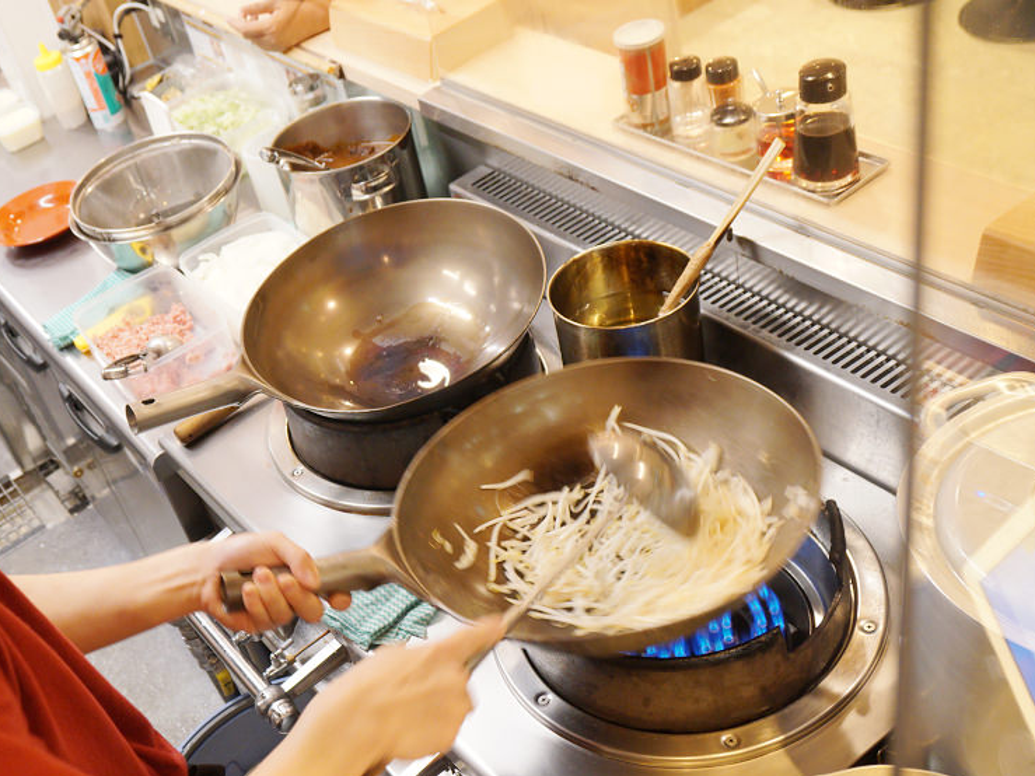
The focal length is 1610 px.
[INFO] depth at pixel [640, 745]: 123.2 cm
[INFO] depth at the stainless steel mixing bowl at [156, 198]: 203.7 cm
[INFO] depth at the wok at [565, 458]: 135.7 cm
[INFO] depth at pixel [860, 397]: 132.4 cm
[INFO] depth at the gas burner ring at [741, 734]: 121.1 cm
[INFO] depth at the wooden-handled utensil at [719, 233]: 130.4 cm
